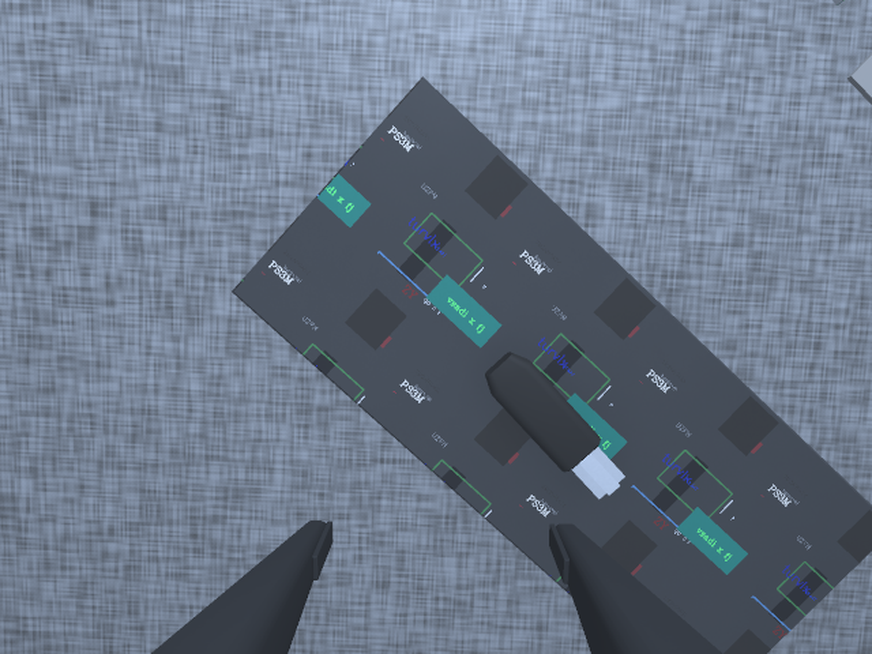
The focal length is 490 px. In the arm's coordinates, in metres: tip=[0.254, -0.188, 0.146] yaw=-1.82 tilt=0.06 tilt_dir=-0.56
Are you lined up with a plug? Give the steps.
Plug: at (552, 423)
Spot straight below the gripper: (438, 450)
Gap right in the picture: about 0.036 m
Gap up in the picture: about 0.029 m
Picture right, in the arm's axes = (cos(yaw), sin(yaw)) = (cos(-1.82), sin(-1.82)) = (-0.247, -0.969)
Picture up, in the arm's axes = (-sin(yaw), cos(yaw)) = (0.969, -0.247)
Move = gap right * picture right + gap up * picture up = 0.036 * (-0.247, -0.969) + 0.029 * (0.969, -0.247) = (0.019, -0.042) m
Goal = tip + move = (0.254, -0.188) + (0.019, -0.042) = (0.273, -0.230) m
Distance to move = sqrt(0.019^2 + (-0.042)^2) = 0.046 m
Lined up (within 0.02 m)? 0.046 >= 0.02, so no
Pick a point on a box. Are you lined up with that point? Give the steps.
Box: at (523, 279)
Spot straight below the gripper: (438, 450)
Gap right in the picture: about 0.028 m
Gap up in the picture: about 0.075 m
Picture right, in the arm's axes = (cos(yaw), sin(yaw)) = (cos(-1.82), sin(-1.82)) = (-0.247, -0.969)
Picture up, in the arm's axes = (-sin(yaw), cos(yaw)) = (0.969, -0.247)
Move = gap right * picture right + gap up * picture up = 0.028 * (-0.247, -0.969) + 0.075 * (0.969, -0.247) = (0.066, -0.046) m
Goal = tip + move = (0.254, -0.188) + (0.066, -0.046) = (0.320, -0.234) m
Distance to move = sqrt(0.066^2 + (-0.046)^2) = 0.080 m
Lined up (within 0.02 m)? 0.080 >= 0.02, so no
